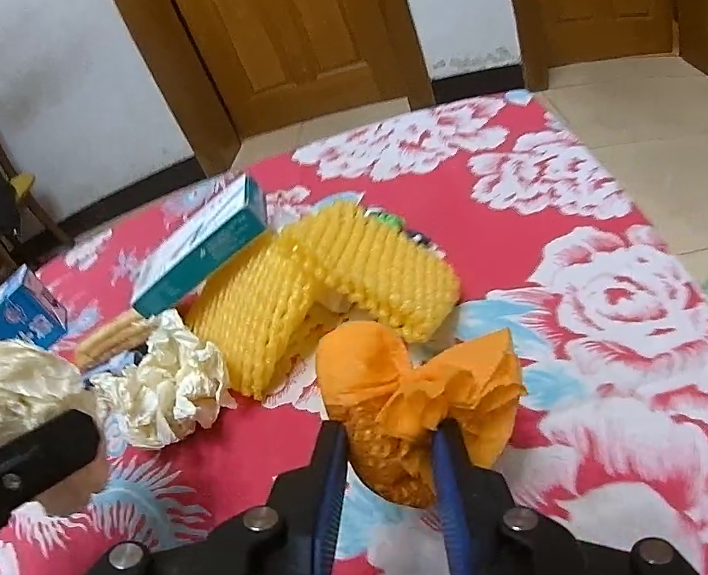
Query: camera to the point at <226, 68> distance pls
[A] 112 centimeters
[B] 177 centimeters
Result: B
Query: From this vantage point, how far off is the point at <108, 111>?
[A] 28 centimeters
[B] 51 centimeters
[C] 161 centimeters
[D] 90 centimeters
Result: C
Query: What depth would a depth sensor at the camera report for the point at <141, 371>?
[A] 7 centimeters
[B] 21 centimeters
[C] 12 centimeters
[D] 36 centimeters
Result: B
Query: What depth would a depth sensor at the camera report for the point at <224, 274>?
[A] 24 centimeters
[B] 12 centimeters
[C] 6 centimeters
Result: A
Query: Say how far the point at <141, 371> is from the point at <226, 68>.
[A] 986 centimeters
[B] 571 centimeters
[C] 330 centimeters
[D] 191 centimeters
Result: D
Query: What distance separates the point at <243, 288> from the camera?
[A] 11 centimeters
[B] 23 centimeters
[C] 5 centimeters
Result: B
